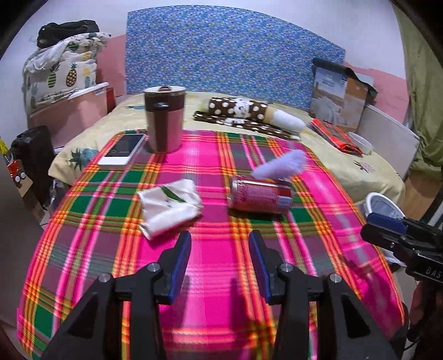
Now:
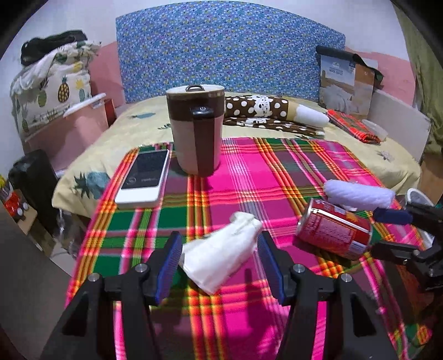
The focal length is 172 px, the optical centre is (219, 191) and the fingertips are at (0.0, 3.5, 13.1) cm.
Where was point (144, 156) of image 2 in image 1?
[126, 137]
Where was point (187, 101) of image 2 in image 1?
[155, 98]
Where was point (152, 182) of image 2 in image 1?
[126, 153]
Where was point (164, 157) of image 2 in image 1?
[140, 138]
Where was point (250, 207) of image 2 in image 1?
[190, 177]
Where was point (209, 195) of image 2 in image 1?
[162, 166]
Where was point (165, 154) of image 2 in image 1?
[141, 136]
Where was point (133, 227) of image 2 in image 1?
[105, 180]
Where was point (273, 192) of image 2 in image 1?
[211, 169]
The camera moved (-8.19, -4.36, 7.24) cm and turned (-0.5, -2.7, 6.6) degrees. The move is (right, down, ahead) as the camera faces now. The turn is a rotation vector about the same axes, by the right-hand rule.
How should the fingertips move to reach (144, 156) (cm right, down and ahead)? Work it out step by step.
Match in image 1: (126, 137)
Lens distortion: too large to triangulate
Depth by eye ≈ 30.0 cm
Right of the camera ≈ -14.4 cm
Down from the camera ≈ -6.6 cm
Offset = (right, down, depth) − fingertips = (-14.4, -6.6, 30.0) − (0.0, 3.5, 13.1) = (-14.4, -10.1, 16.9) cm
Is that point where the fingertips would close? no
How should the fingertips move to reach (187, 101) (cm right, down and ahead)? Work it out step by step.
Match in image 1: (155, 98)
Lens distortion: too large to triangulate
Depth by eye ≈ 19.3 cm
Right of the camera ≈ -4.0 cm
Down from the camera ≈ -11.3 cm
Offset = (right, down, depth) − fingertips = (-4.0, -11.3, 19.3) − (0.0, 3.5, 13.1) = (-4.0, -14.8, 6.2) cm
Is that point where the fingertips would close? no
